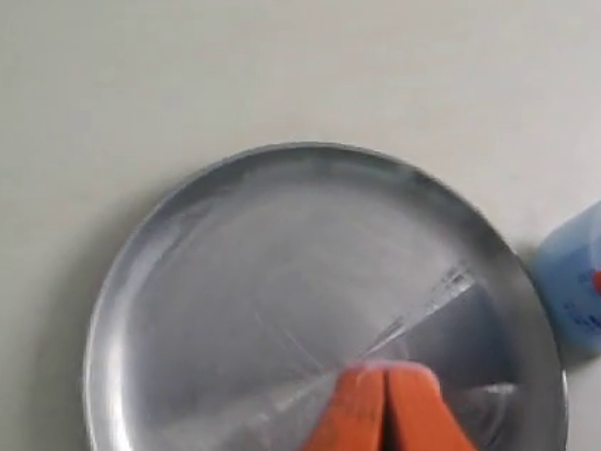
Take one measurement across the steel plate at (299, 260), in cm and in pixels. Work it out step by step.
Actual size ≈ 25.7 cm
Edge pixels: (84, 381), (540, 305)
Size in the image = √((540 − 84)² + (381 − 305)²) = 462 px
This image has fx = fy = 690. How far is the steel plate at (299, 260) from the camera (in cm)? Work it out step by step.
Depth = focal length × actual size ÷ size in the image = 690 × 25.7 ÷ 462 = 38.4 cm
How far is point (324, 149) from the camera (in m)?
0.407
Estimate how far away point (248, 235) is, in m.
0.383
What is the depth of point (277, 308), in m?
0.377
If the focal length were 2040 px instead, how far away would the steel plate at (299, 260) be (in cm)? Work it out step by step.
Depth = focal length × actual size ÷ size in the image = 2040 × 25.7 ÷ 462 = 113.5 cm
